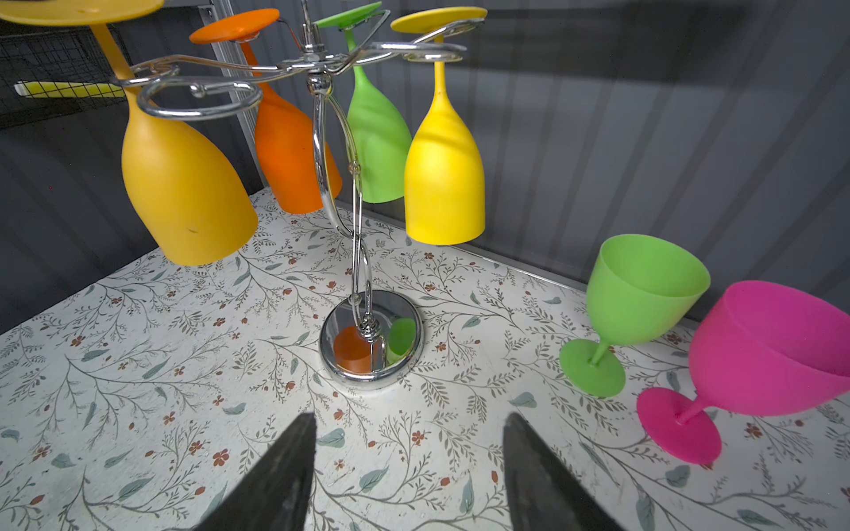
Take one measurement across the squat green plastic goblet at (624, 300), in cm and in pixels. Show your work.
Actual size ≈ 18.4 cm
Opposite edges: (564, 373), (673, 244)
Apparent size = √((673 − 564)² + (373 − 244)²) = 169 px
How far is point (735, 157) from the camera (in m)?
0.327
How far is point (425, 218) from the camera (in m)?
0.290
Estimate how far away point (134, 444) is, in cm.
34.1
